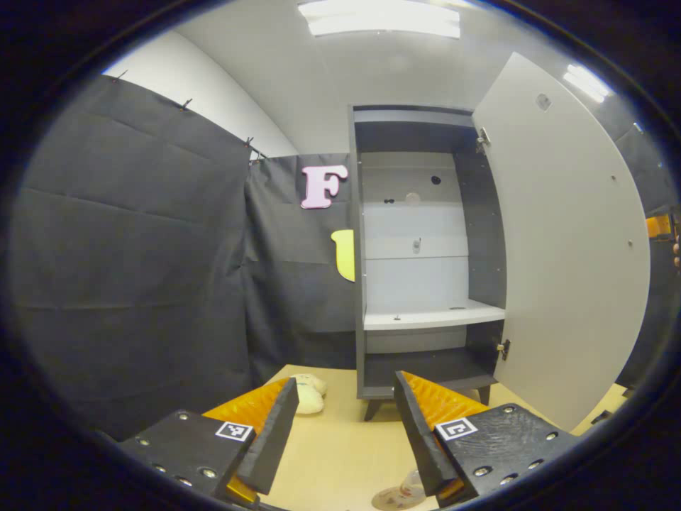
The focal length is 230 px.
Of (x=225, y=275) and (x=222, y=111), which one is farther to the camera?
(x=222, y=111)

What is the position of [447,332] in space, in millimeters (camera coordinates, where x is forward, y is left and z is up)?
(714, -390, -315)

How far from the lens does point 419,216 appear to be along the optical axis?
30.46 inches

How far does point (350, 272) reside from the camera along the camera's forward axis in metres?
1.208

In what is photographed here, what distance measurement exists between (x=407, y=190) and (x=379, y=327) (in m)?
0.581

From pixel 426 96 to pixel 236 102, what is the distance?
2067mm

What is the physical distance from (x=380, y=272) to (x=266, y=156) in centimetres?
147.1

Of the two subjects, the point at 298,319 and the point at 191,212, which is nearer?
the point at 191,212

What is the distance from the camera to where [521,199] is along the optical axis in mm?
366

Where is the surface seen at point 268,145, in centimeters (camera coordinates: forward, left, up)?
(235.6, 86.9, 152.2)

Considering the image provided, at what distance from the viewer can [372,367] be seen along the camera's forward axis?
61.5cm

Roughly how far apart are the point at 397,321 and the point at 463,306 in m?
0.256

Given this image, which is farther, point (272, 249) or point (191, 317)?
point (272, 249)

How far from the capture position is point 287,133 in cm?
279.2

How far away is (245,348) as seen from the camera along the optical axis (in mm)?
1080

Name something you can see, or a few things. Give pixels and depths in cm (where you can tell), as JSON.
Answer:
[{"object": "pale wooden table", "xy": [339, 447]}, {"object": "small cabinet", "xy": [417, 248], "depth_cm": 76.3}]

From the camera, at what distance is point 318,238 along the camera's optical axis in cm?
127.2

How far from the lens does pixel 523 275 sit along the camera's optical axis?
1.237 feet
